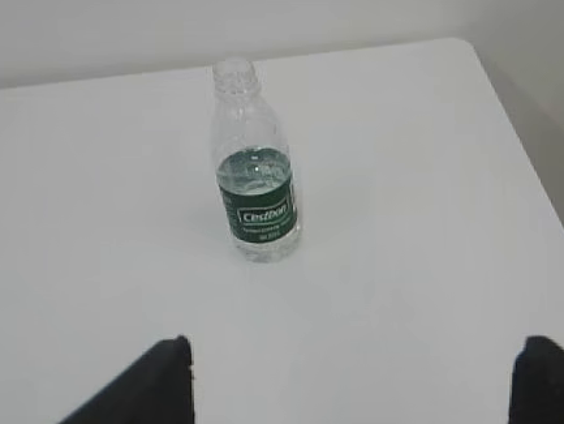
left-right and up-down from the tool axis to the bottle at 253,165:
62 millimetres to the left and 80 millimetres down
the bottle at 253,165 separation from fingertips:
358 millimetres
